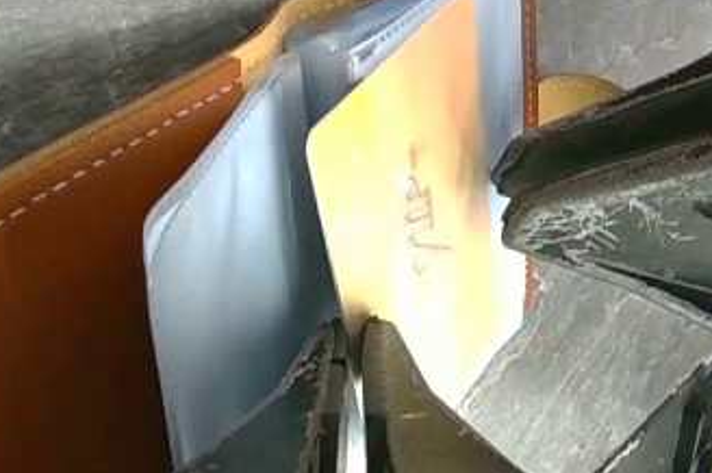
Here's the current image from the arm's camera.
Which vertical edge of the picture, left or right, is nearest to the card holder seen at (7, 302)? left
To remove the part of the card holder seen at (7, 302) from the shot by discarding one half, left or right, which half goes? left
